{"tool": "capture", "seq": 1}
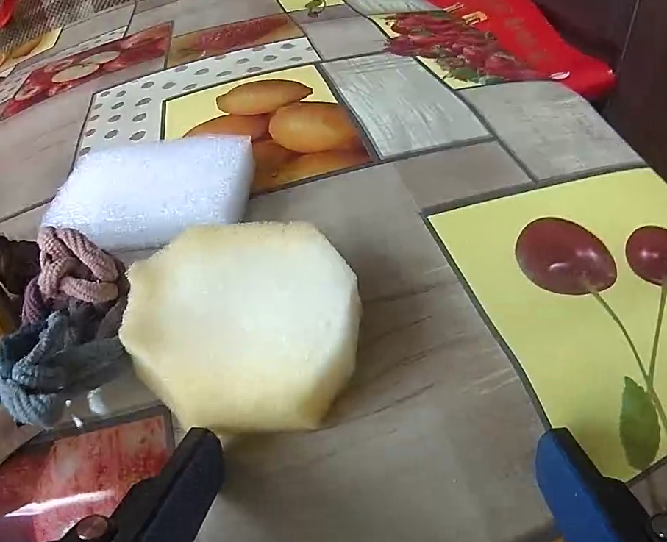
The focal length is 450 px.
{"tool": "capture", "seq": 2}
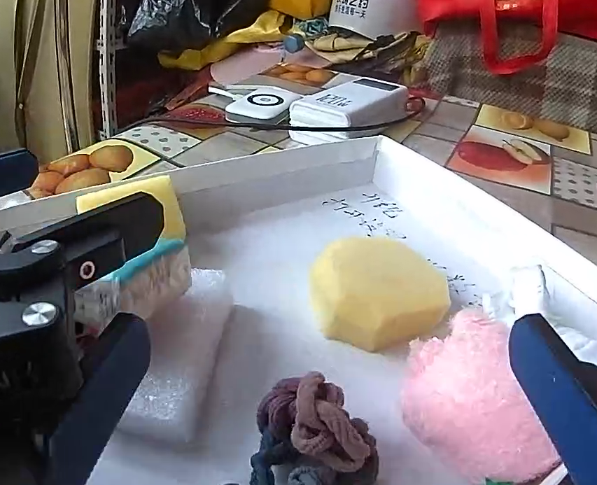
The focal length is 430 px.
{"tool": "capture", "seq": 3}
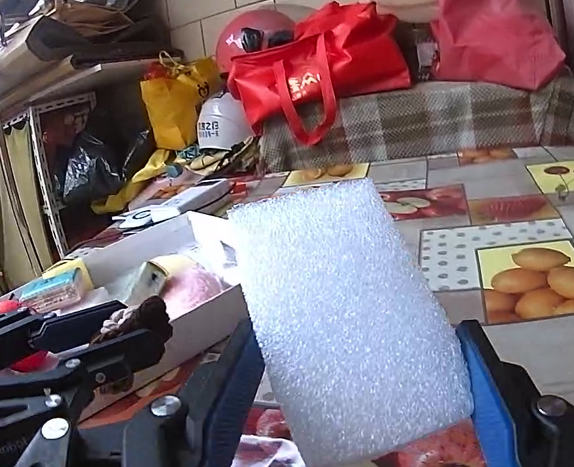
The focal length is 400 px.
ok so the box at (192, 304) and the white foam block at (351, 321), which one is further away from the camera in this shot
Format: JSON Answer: {"estimate": "box"}
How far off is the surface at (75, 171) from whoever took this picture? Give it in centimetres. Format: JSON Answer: {"estimate_cm": 106.7}
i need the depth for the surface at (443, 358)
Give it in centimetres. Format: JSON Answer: {"estimate_cm": 10.0}
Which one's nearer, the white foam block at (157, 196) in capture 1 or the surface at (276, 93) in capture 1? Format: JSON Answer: {"estimate": "white foam block at (157, 196) in capture 1"}
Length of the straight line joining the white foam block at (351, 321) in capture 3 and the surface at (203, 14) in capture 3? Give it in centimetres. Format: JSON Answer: {"estimate_cm": 126.3}
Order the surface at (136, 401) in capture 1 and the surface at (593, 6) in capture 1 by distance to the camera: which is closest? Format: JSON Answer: {"estimate": "surface at (136, 401) in capture 1"}
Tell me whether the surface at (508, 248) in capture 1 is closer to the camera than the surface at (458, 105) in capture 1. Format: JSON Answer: {"estimate": true}
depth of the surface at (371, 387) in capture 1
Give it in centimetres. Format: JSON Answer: {"estimate_cm": 11.8}
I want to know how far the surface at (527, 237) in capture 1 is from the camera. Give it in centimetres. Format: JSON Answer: {"estimate_cm": 14.9}
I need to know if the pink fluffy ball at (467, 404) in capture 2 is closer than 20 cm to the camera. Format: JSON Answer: {"estimate": true}
